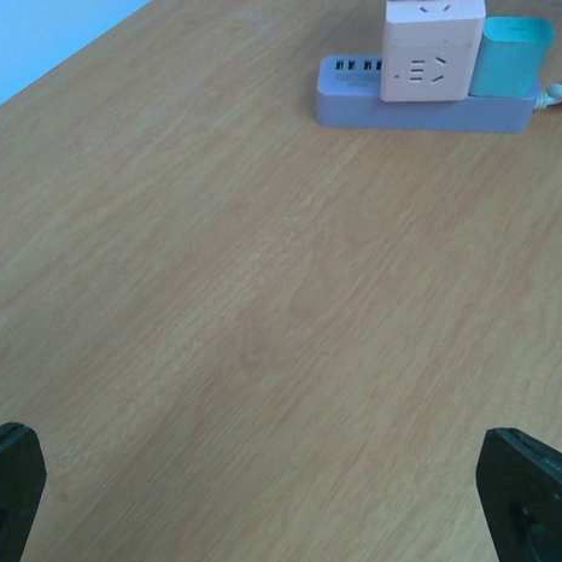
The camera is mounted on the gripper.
Should the camera swing left or right to bring the white adapter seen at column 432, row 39 toward the centre of the view? Answer: right
Suppose the white adapter gets flicked horizontally so it leaves the picture as soon as possible. Does it go left or right? Answer: right
